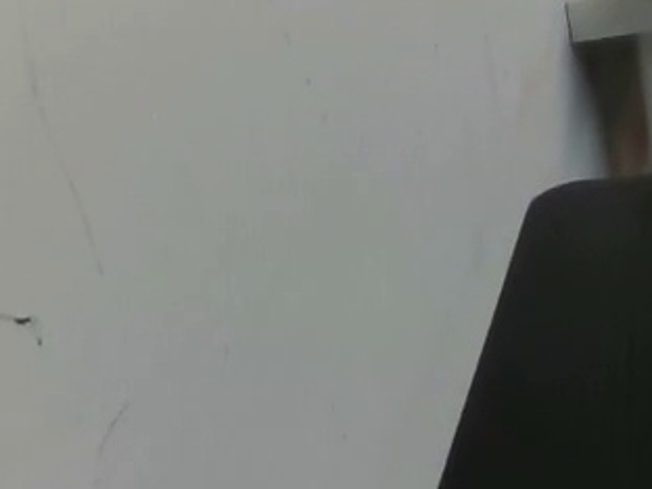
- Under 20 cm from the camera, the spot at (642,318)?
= nope
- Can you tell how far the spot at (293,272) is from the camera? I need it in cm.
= 40.2
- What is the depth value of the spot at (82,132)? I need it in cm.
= 29.9
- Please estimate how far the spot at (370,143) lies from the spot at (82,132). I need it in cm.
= 19.3
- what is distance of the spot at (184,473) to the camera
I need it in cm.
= 32.8
